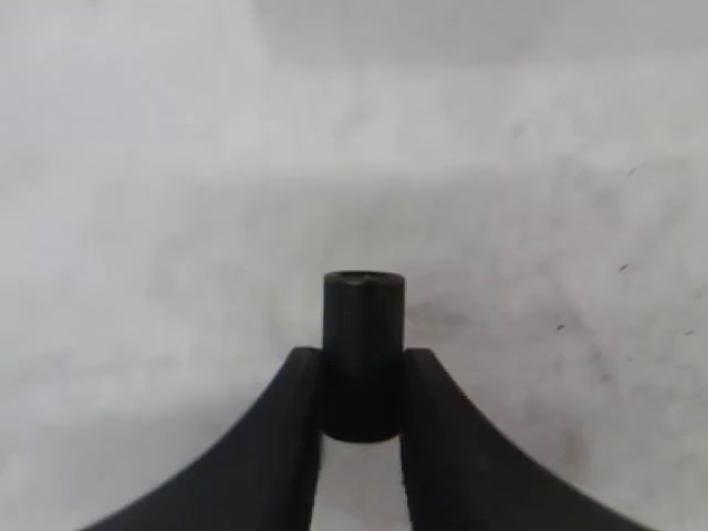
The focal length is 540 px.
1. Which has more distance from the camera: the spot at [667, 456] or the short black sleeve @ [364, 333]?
the spot at [667, 456]
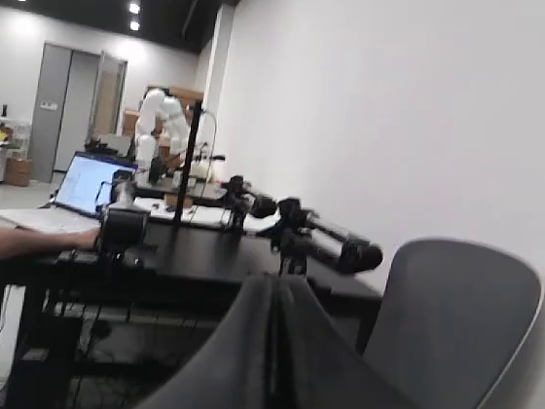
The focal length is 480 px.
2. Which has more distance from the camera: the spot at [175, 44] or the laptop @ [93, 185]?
the spot at [175, 44]
